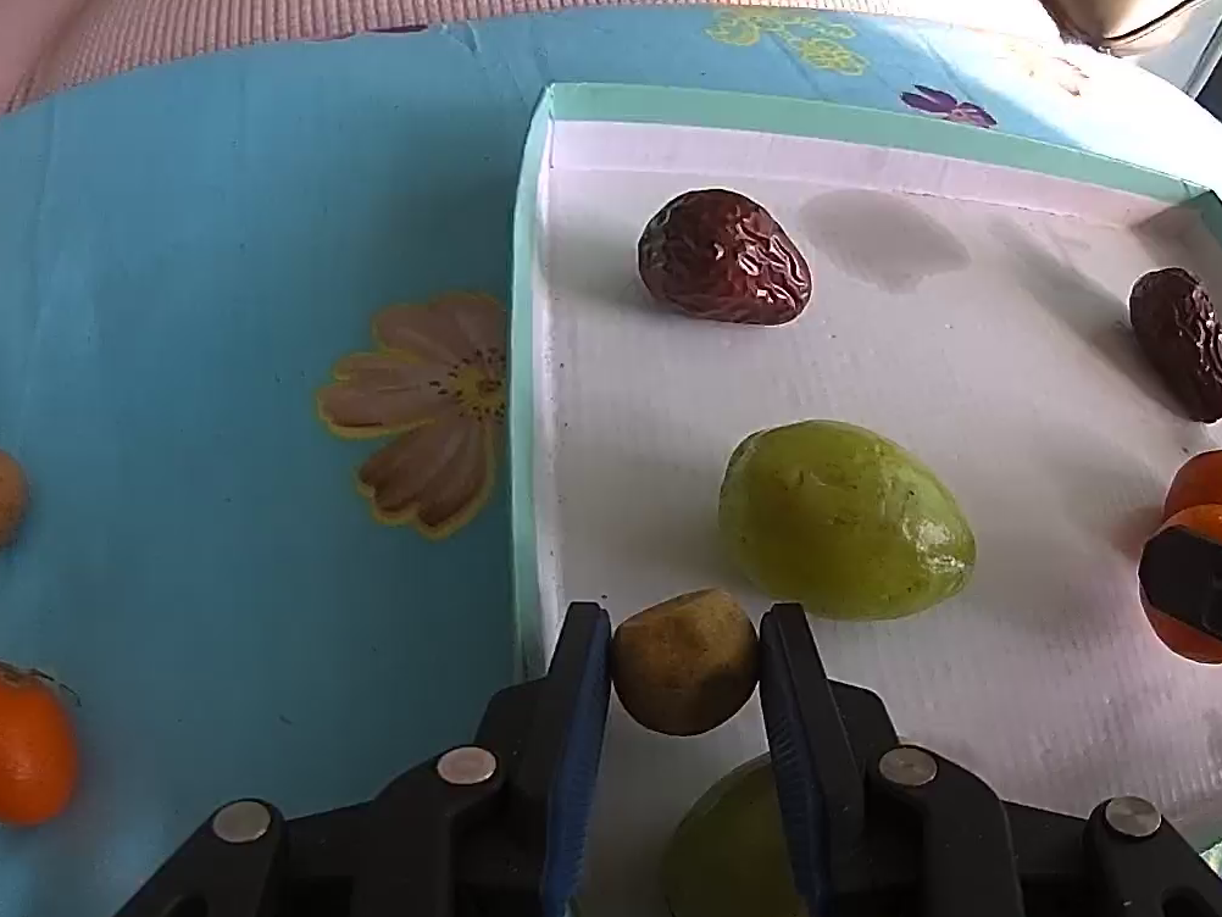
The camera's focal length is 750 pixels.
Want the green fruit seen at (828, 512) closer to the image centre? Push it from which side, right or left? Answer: right
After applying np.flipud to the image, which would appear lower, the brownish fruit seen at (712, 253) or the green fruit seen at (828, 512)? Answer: the brownish fruit
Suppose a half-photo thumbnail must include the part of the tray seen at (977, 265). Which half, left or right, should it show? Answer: right
